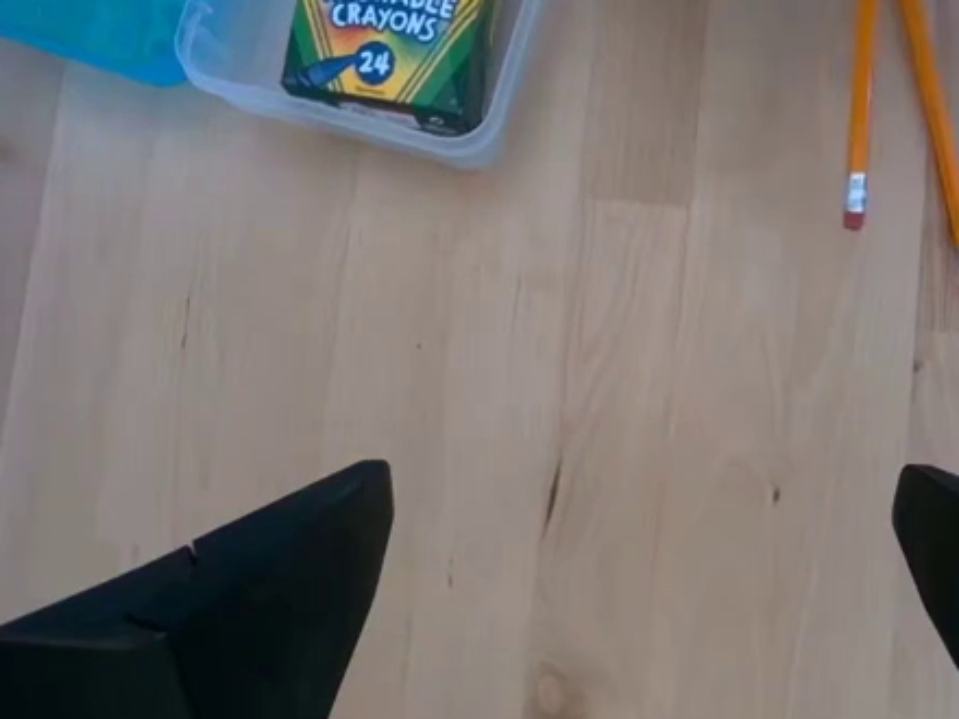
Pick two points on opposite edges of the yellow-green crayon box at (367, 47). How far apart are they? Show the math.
True span ≈ 7.5 cm
Edges: (291, 38), (486, 61)
Span in the image = √((486 − 291)² + (61 − 38)²) = 196 px
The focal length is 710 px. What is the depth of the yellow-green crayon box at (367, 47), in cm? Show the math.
Distance from the camera = focal length × true span / span in the image = 710 × 7.5 / 196 = 27.2 cm
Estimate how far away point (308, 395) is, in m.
0.290
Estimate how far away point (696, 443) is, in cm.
27.9
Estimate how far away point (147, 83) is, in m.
0.285
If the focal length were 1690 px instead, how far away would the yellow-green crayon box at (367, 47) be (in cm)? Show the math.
Distance from the camera = focal length × true span / span in the image = 1690 × 7.5 / 196 = 64.7 cm
